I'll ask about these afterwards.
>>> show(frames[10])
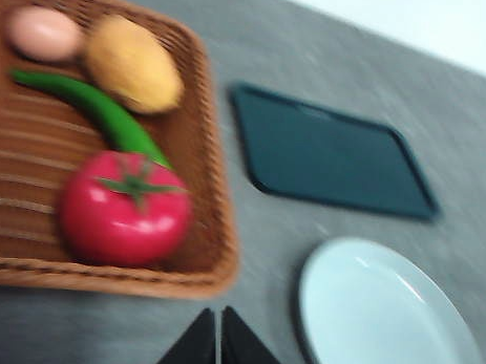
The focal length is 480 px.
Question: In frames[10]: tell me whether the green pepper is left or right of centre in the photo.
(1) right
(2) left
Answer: (2) left

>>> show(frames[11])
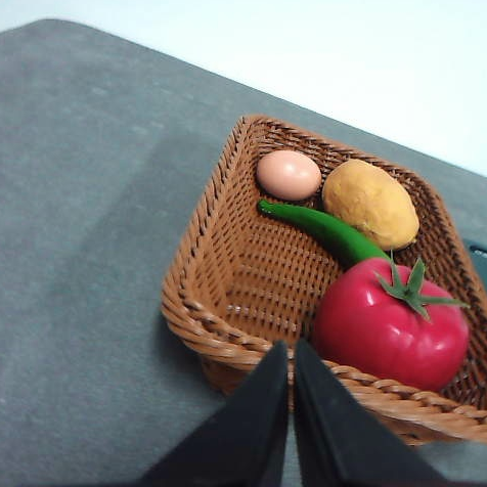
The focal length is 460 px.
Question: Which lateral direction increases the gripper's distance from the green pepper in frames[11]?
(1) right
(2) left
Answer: (2) left

